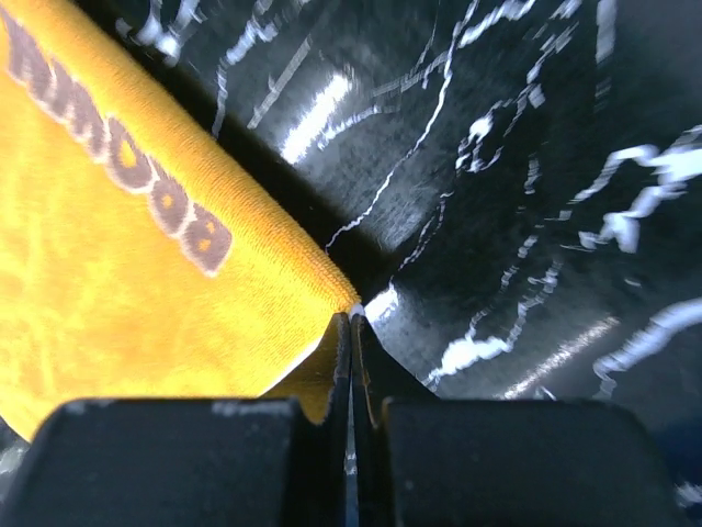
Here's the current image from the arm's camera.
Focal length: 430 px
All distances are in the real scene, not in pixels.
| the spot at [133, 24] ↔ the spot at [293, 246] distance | 119 mm |
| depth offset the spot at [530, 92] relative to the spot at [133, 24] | -40 mm |
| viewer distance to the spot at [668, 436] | 155 mm |
